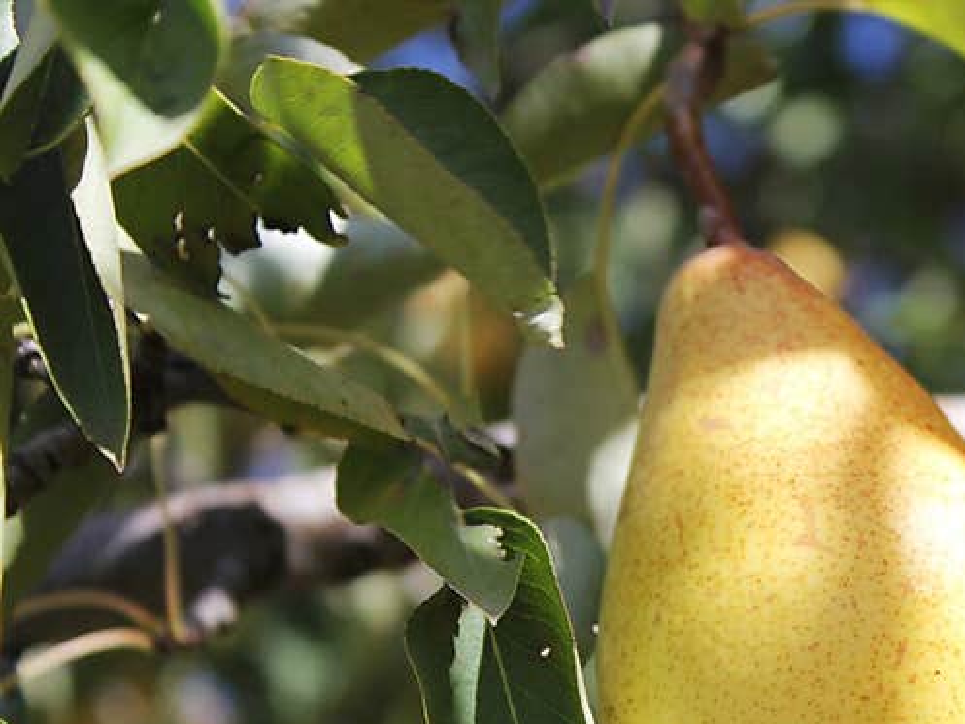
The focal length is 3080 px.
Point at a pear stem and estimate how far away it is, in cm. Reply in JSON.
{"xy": [690, 134], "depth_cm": 43.2}
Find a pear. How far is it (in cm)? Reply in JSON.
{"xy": [830, 647], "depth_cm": 35.4}
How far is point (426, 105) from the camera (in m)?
0.38
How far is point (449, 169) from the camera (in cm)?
37.3
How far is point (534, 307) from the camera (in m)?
0.38
